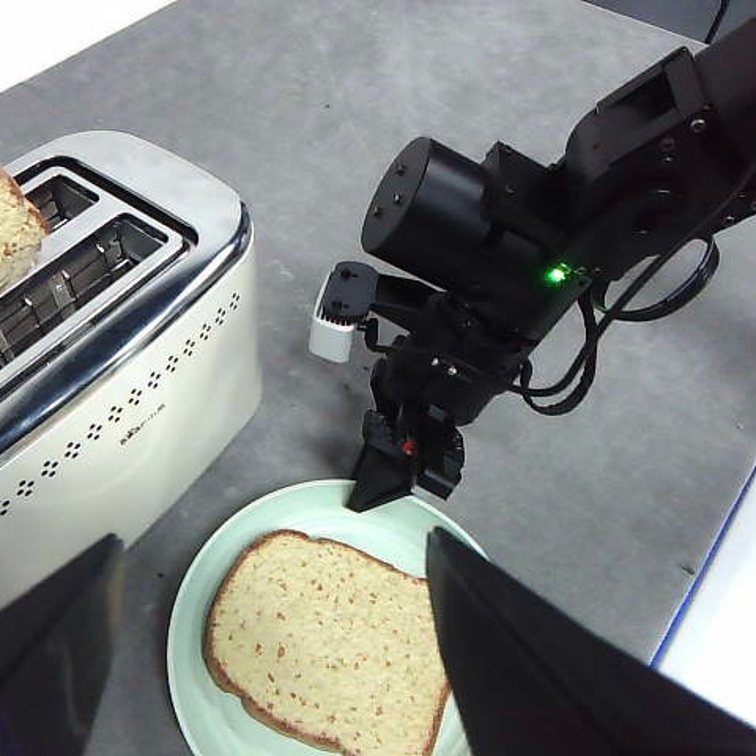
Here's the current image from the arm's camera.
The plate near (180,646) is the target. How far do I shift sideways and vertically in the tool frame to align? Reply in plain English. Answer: Move the gripper 2.3 inches to the left and 9.0 inches down.
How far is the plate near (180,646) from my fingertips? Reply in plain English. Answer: Around 13.2 inches to the plate near (180,646).
